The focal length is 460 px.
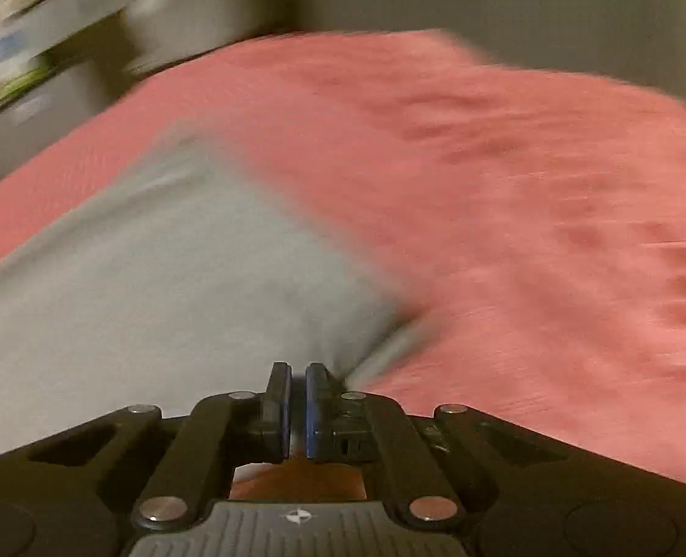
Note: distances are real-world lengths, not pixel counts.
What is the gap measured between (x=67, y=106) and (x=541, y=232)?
57.49 inches

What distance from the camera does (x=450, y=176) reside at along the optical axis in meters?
0.213

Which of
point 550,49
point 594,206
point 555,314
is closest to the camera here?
point 555,314

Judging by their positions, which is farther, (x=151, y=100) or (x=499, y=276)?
(x=151, y=100)

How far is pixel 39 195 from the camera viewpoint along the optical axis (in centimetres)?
34.9

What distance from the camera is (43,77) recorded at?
109.3 cm

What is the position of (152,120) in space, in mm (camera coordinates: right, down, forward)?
(-175, -148, 378)

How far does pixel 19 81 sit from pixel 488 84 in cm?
151.5

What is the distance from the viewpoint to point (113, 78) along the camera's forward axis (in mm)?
1262

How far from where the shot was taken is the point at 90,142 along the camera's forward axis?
39.9 centimetres

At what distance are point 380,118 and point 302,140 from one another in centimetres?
4.9

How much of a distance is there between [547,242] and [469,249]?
3.3cm

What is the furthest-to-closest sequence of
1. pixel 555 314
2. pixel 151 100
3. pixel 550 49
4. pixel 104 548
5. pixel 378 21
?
pixel 378 21 → pixel 550 49 → pixel 151 100 → pixel 555 314 → pixel 104 548

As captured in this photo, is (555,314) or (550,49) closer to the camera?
(555,314)

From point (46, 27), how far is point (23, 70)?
314mm

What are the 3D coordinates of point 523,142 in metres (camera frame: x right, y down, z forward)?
(0.097, -0.071, 0.219)

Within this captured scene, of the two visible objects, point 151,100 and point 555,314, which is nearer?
point 555,314

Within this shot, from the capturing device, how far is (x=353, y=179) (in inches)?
9.07

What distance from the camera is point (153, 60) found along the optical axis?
1.234 m

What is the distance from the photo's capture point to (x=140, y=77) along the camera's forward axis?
4.327ft

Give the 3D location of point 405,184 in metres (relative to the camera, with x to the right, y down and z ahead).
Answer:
(0.031, -0.045, 0.218)

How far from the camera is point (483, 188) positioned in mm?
202

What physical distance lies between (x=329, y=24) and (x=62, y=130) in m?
0.930
